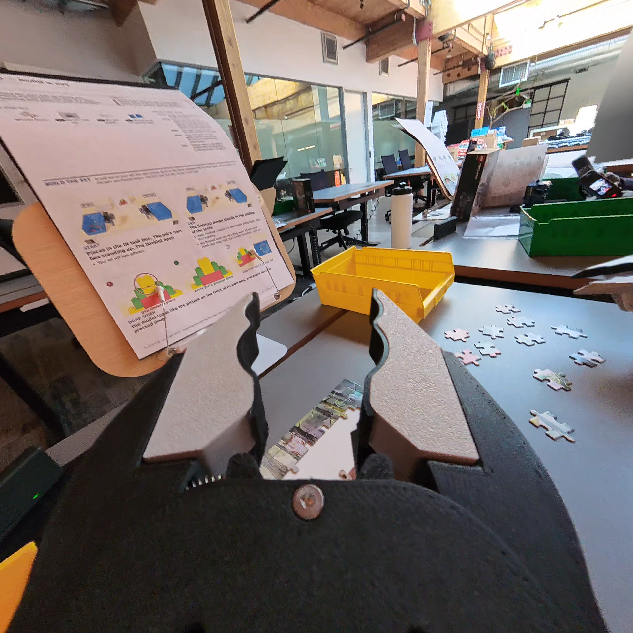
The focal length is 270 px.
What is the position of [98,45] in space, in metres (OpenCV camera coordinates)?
(-2.576, -3.208, 3.141)

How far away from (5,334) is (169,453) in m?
1.62

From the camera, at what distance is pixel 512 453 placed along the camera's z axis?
0.06 metres

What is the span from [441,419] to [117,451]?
8.0cm

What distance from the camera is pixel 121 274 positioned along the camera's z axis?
1.137 feet

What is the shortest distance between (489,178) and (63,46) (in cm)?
462.4

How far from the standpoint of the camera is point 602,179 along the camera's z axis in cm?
85.4

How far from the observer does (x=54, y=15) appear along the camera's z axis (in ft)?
9.31

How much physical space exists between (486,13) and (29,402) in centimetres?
703.7

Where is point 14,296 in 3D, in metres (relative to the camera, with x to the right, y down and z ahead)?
(-1.254, -0.082, 1.104)

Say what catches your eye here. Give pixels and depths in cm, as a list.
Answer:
- half-built puzzle [308,435]: 37.8 cm

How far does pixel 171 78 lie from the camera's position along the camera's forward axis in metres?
3.49

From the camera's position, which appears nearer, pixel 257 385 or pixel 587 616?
pixel 587 616

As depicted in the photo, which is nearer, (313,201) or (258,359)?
(258,359)

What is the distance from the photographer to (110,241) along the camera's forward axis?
0.34m

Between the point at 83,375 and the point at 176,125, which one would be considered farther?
the point at 83,375

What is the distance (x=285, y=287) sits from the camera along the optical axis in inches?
19.90

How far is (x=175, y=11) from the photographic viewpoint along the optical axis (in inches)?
123.10
